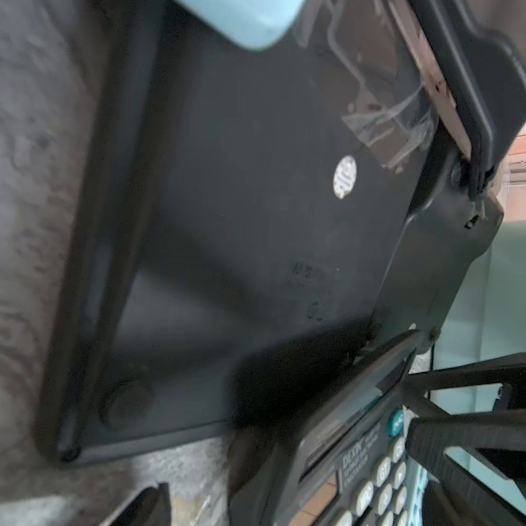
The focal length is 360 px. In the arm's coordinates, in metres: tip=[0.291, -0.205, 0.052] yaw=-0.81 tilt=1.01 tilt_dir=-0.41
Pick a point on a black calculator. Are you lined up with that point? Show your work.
Black calculator: at (321, 500)
Where the gripper would land if it went straight down: (202, 451)
Gap right in the picture ≈ 0.027 m
Gap up in the picture ≈ -0.021 m
Picture right, in the arm's axes = (cos(yaw), sin(yaw)) = (cos(-0.81), sin(-0.81)) = (0.689, -0.724)
Picture up, in the arm's axes = (-sin(yaw), cos(yaw)) = (0.724, 0.689)
Move = gap right × picture right + gap up × picture up = 0.027 × (0.689, -0.724) + (-0.021) × (0.724, 0.689) = (0.003, -0.034) m
New position = tip + move = (0.291, -0.205) + (0.003, -0.034) = (0.294, -0.239) m
Length of the move = √(0.003² + (-0.034)²) = 0.034 m
Lined up (within 0.02 m)? 0.034 ≥ 0.02, so no
